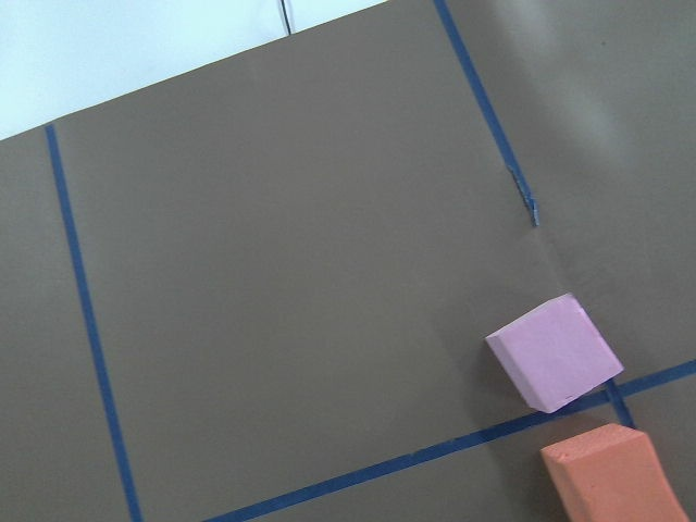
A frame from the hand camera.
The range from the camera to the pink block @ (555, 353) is 35.5 centimeters.
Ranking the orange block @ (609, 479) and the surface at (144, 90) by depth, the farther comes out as the surface at (144, 90).
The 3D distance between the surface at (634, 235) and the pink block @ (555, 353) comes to 13.5 centimeters.
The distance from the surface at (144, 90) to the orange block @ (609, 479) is 51.7 centimeters.
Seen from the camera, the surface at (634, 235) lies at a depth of 41.1 centimeters.
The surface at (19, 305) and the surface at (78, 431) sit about 13.3 centimeters from each other.
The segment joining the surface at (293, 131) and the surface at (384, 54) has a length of 11.1 centimeters.
